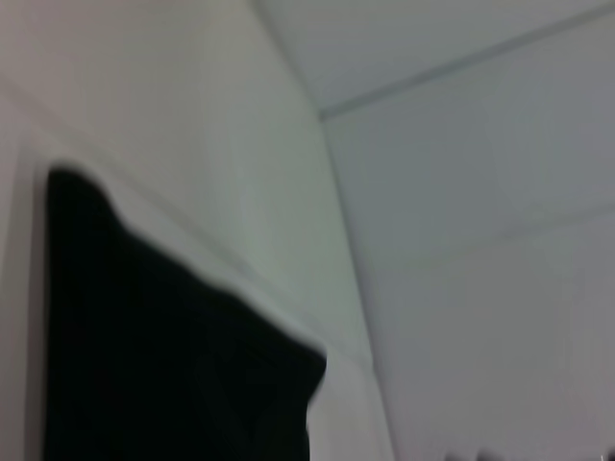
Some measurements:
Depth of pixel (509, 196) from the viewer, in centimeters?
Its depth is about 98.2 cm.

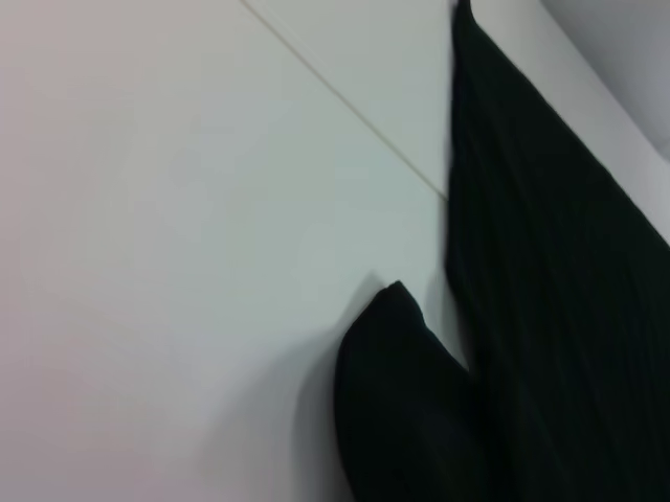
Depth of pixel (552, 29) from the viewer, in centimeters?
Its depth is about 84.8 cm.

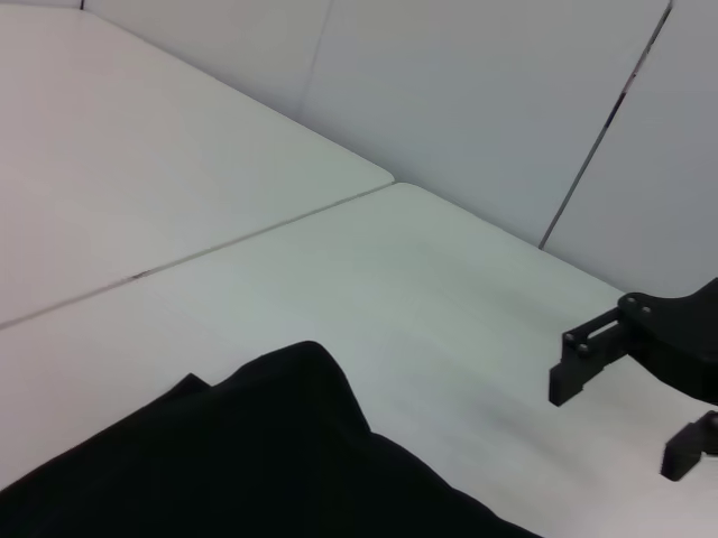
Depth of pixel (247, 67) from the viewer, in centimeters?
Its depth is about 95.0 cm.

